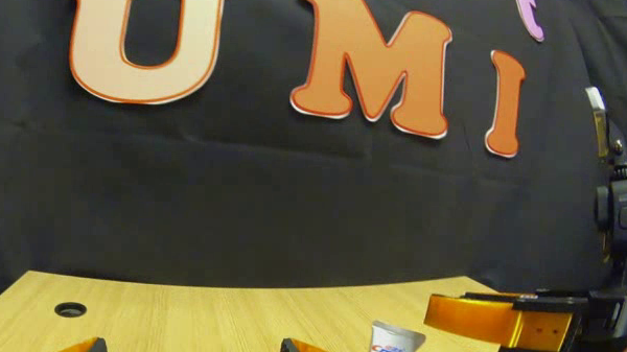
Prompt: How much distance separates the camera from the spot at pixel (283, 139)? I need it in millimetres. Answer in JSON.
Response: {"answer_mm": 628}

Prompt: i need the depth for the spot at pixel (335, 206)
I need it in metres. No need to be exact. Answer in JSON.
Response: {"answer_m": 0.69}

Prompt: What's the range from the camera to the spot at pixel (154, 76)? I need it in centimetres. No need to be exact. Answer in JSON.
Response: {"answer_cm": 52}

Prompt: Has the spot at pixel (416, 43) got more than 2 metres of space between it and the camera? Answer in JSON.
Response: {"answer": false}

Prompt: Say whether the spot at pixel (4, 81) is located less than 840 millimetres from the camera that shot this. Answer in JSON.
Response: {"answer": true}

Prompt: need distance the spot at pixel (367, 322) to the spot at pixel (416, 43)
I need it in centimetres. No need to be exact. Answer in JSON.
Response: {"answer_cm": 67}

